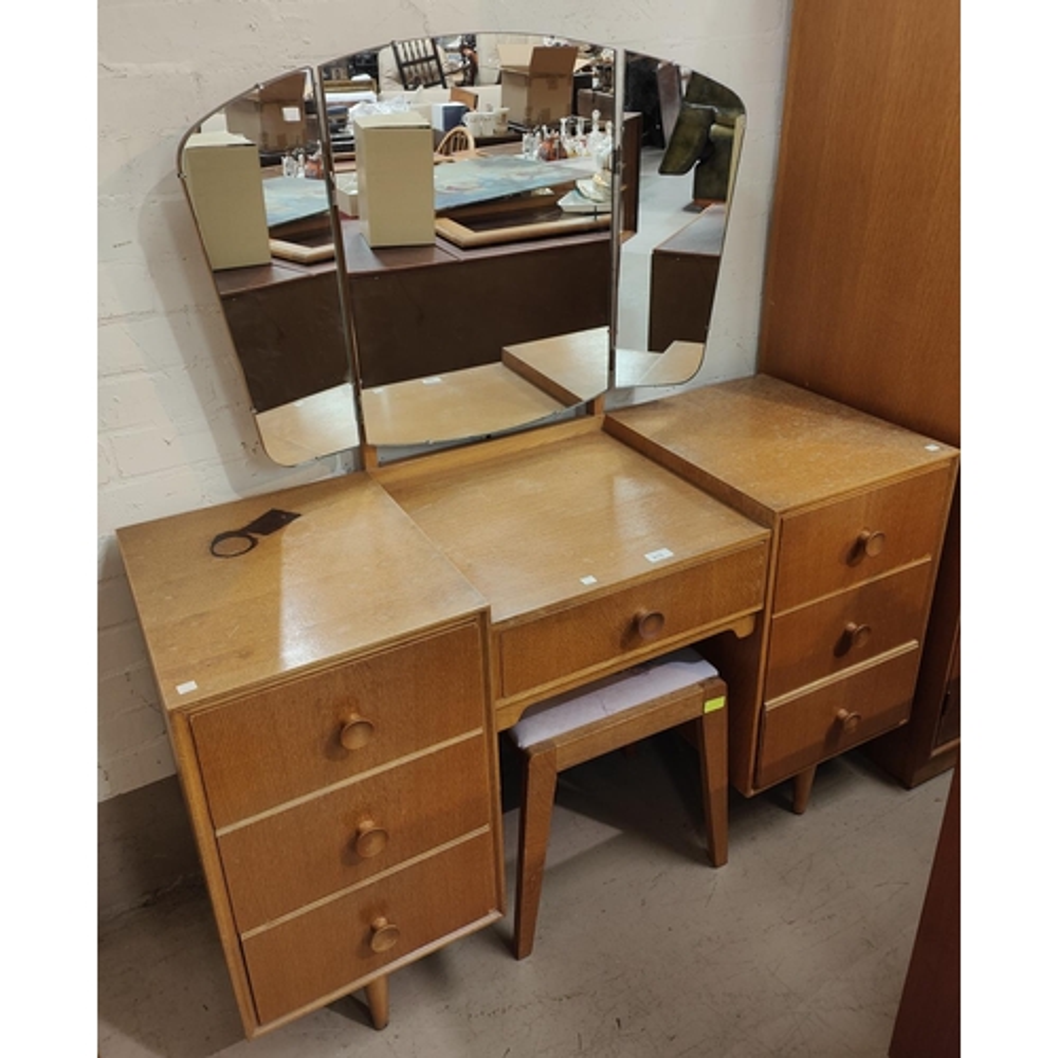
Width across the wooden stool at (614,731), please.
0.40 m
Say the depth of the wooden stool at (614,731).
2.54 m
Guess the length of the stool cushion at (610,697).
0.36 m
